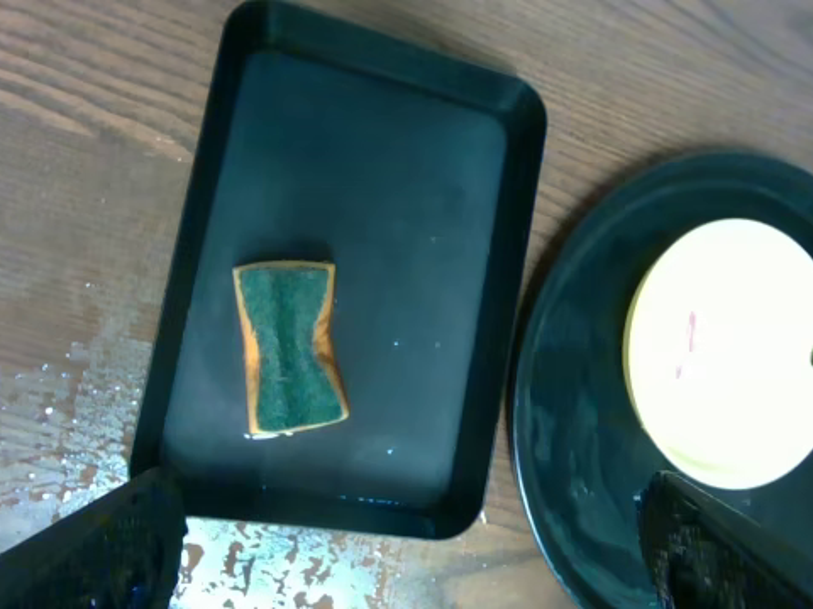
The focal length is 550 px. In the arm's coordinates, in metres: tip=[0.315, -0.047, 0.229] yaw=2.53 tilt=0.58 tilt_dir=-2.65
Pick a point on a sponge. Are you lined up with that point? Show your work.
Sponge: at (297, 403)
Going straight down, the gripper lands at: (300, 389)
Offset right in the picture: about -0.001 m
Offset up in the picture: about -0.007 m
Picture right, in the arm's axes = (cos(yaw), sin(yaw)) = (cos(2.53), sin(2.53)) = (-0.819, 0.574)
Picture up, in the arm's axes = (-sin(yaw), cos(yaw)) = (-0.574, -0.819)
Move = offset right * picture right + offset up * picture up = -0.001 * (-0.819, 0.574) + (-0.007) * (-0.574, -0.819) = (0.005, 0.005) m
Goal = tip + move = (0.315, -0.047) + (0.005, 0.005) = (0.320, -0.042) m
Distance to move = sqrt(0.005^2 + 0.005^2) = 0.007 m
Lined up (within 0.02 m)? 0.007 < 0.02, so yes
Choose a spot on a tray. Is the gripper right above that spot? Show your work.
Tray: at (371, 142)
Going straight down, the gripper lands at: (300, 389)
Offset right in the picture: about 0.042 m
Offset up in the picture: about 0.148 m
Picture right, in the arm's axes = (cos(yaw), sin(yaw)) = (cos(2.53), sin(2.53)) = (-0.819, 0.574)
Picture up, in the arm's axes = (-sin(yaw), cos(yaw)) = (-0.574, -0.819)
Move = offset right * picture right + offset up * picture up = 0.042 * (-0.819, 0.574) + 0.148 * (-0.574, -0.819) = (-0.119, -0.097) m
Goal = tip + move = (0.315, -0.047) + (-0.119, -0.097) = (0.196, -0.144) m
Distance to move = sqrt((-0.119)^2 + (-0.097)^2) = 0.154 m
Lined up (within 0.02 m)? 0.154 >= 0.02, so no
